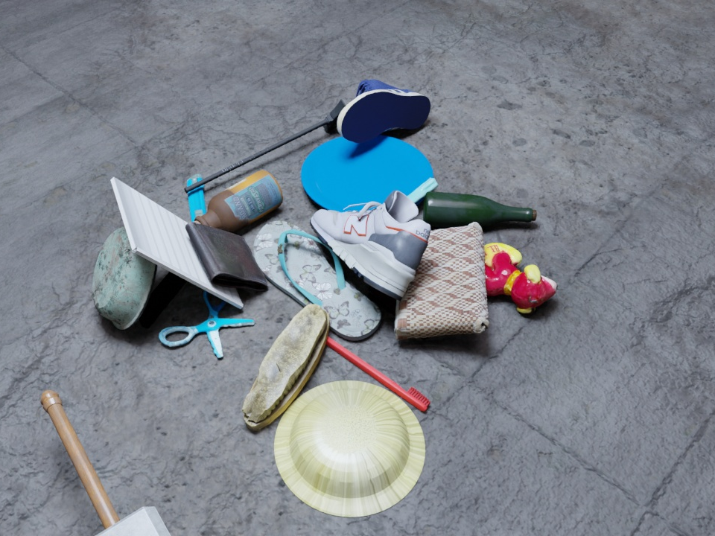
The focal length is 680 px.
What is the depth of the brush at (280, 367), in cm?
89.6
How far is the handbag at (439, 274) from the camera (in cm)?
96.0
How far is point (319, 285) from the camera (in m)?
0.979
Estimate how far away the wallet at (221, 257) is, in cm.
99.0
